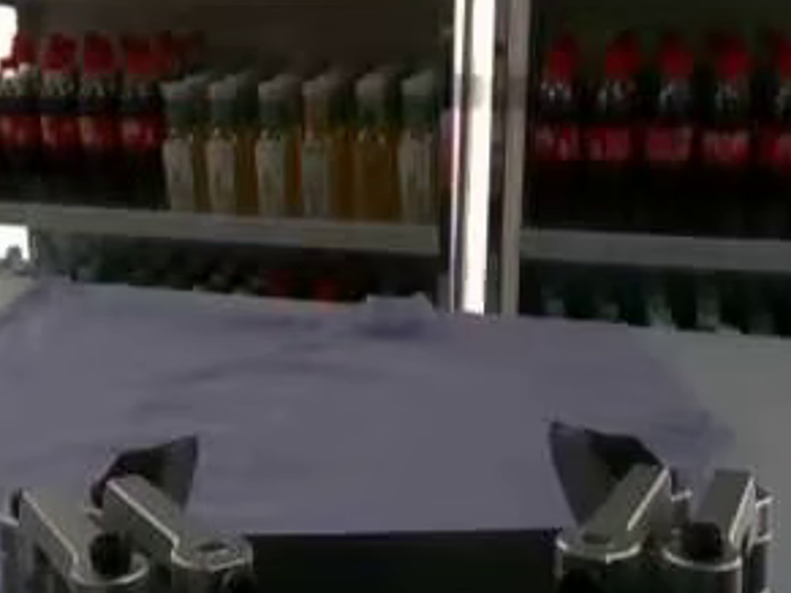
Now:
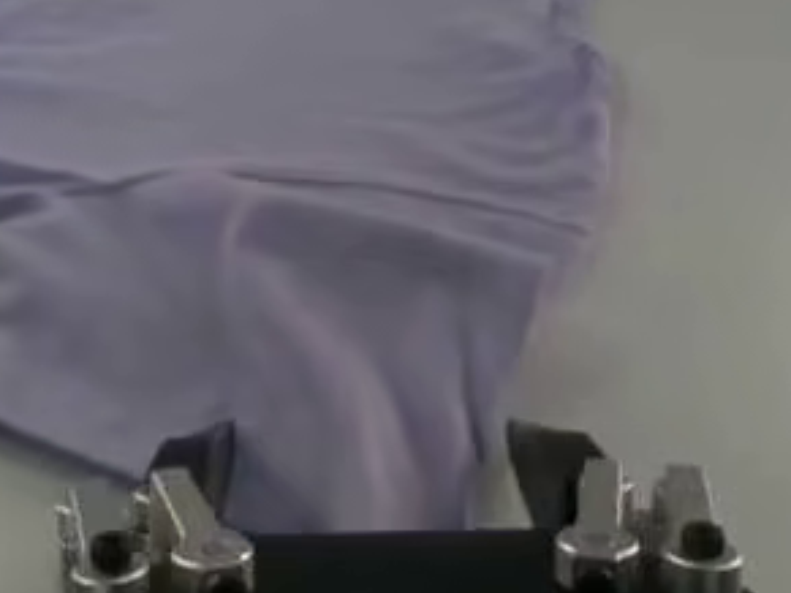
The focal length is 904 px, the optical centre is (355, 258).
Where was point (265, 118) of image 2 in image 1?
hidden
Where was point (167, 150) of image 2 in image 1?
hidden
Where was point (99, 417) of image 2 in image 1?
out of view
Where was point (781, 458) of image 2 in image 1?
out of view
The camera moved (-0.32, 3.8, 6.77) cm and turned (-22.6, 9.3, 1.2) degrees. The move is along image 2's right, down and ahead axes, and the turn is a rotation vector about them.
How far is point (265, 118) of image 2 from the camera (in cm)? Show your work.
In image 1: hidden, so can't triangulate
Estimated depth ≈ 37.1 cm
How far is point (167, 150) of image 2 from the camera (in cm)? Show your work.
In image 1: hidden, so can't triangulate
Estimated depth ≈ 35.0 cm
